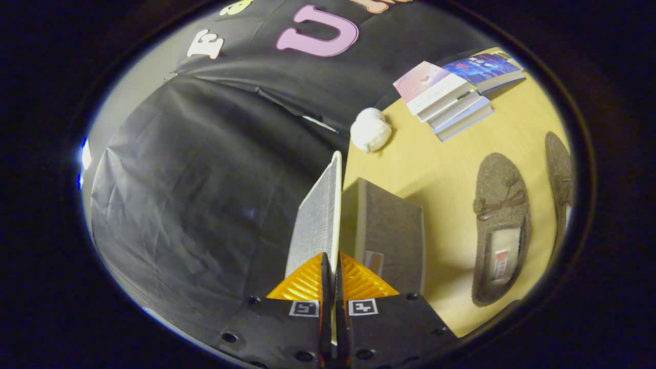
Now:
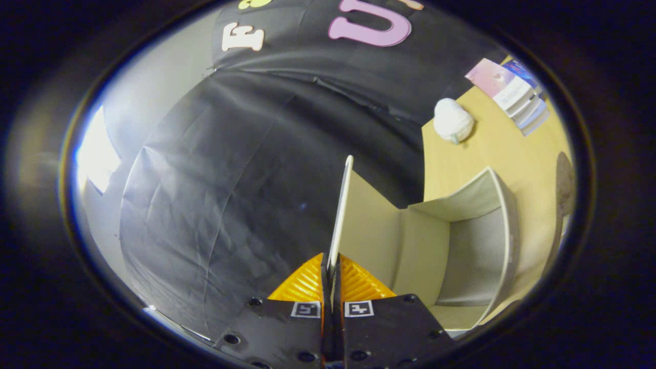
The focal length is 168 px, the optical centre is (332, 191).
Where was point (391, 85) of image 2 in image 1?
[325, 96]
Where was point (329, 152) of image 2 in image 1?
[255, 162]
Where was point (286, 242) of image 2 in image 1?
[213, 242]
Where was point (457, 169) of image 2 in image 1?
[370, 176]
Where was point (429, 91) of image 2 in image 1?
[361, 101]
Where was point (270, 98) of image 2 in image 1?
[213, 107]
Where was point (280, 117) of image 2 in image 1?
[217, 126]
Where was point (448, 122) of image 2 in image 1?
[363, 132]
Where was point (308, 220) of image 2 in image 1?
[231, 222]
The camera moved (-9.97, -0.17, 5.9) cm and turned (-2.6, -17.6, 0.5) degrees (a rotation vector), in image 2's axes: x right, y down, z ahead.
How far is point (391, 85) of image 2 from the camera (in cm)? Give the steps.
In image 1: (325, 96)
Lens distortion: too large to triangulate
Estimated depth ≈ 58.2 cm
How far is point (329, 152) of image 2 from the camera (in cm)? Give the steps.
In image 1: (255, 162)
Lens distortion: too large to triangulate
Estimated depth ≈ 57.8 cm
